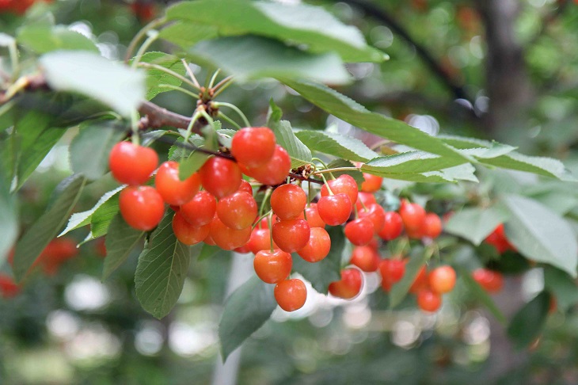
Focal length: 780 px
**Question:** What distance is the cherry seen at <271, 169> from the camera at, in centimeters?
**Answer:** About 34.3 cm.

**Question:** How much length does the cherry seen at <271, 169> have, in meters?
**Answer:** About 0.019 m.

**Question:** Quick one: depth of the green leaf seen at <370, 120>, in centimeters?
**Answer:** About 34.2 cm.

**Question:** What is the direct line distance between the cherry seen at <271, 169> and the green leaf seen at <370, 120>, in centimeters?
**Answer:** About 4.9 cm.

